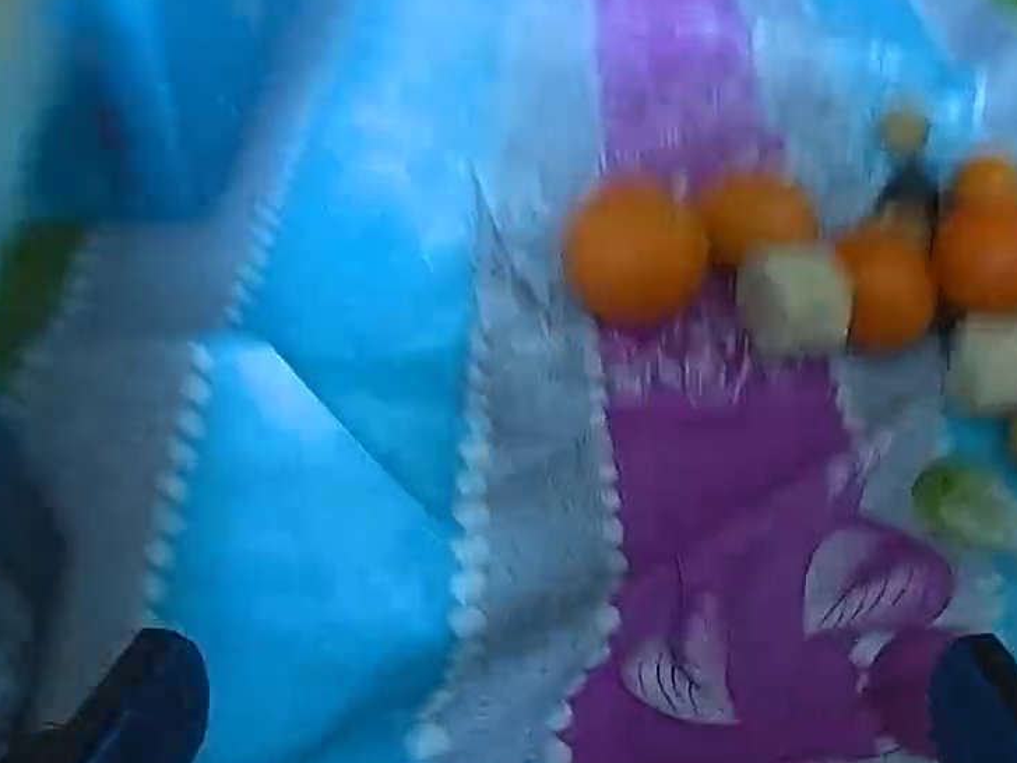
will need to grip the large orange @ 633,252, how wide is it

~1.7in

